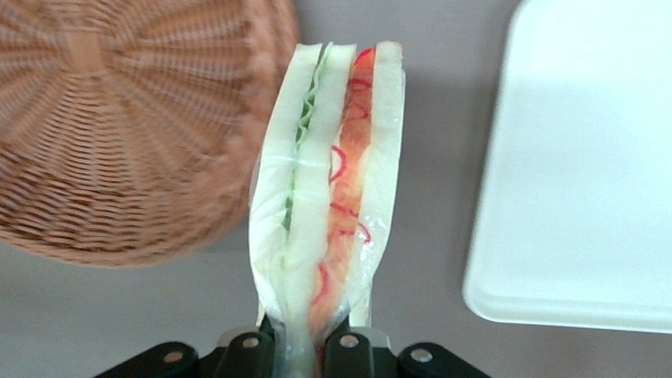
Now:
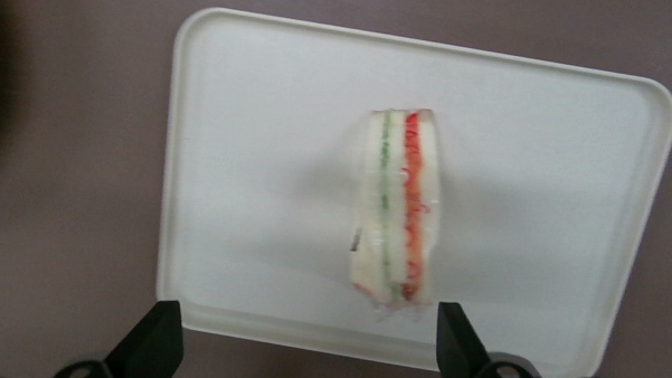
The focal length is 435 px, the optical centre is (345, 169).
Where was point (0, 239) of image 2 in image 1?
hidden
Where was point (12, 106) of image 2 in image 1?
hidden
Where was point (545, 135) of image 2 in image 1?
out of view
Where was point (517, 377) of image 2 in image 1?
on the gripper
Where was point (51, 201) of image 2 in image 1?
hidden
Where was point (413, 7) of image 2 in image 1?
out of view
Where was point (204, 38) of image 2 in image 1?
[533, 12]
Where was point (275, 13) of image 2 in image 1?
out of view
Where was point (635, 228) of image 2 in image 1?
out of view
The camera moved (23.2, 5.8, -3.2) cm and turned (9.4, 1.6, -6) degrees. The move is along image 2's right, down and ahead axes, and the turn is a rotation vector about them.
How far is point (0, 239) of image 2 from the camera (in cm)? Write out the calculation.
Same point in image 1: hidden, so can't triangulate
Depth ~ 37.5 cm
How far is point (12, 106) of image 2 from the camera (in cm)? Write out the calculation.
Same point in image 1: hidden, so can't triangulate
Depth ~ 35.0 cm
